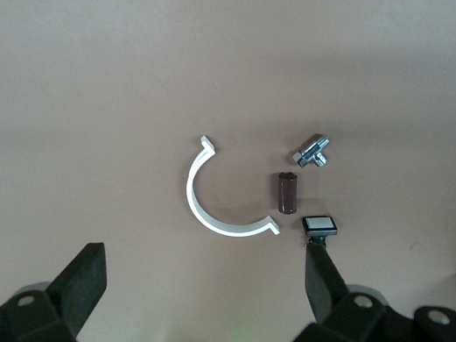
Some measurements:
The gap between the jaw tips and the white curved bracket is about 40.1 cm.
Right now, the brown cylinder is 37.2 cm from the gripper tips.
